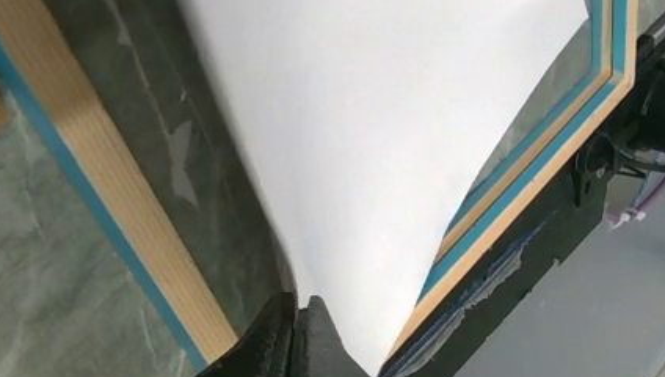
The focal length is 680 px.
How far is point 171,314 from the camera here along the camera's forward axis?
235mm

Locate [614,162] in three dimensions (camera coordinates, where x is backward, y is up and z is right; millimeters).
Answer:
(-482, 18, 199)

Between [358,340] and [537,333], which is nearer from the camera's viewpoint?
[358,340]

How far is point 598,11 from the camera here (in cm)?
41.9

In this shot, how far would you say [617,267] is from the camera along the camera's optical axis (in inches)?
24.13

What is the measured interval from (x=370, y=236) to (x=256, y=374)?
0.232 m

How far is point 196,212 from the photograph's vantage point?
0.251m

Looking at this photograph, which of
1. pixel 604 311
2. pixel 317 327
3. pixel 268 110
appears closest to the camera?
pixel 317 327

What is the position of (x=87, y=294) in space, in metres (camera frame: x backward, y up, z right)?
(-0.228, -0.036, -0.084)

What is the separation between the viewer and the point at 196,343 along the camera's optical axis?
24.4cm

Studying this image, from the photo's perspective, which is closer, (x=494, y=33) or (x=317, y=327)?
(x=317, y=327)

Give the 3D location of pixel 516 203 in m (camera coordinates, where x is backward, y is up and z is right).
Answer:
(-0.388, -0.009, 0.105)

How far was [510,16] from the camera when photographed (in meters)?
0.356

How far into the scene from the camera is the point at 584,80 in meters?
0.438

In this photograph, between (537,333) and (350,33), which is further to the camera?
(537,333)

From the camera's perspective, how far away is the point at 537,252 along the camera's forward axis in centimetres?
46.9

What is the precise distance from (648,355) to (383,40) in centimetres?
70.3

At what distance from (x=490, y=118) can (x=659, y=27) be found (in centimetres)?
22.8

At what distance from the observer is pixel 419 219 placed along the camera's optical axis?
35.4cm

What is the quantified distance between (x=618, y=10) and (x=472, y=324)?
0.213m

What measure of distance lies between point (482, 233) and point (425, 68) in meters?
0.104

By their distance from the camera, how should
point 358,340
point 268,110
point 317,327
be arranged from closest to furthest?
1. point 317,327
2. point 268,110
3. point 358,340

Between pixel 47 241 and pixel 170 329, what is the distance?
66mm
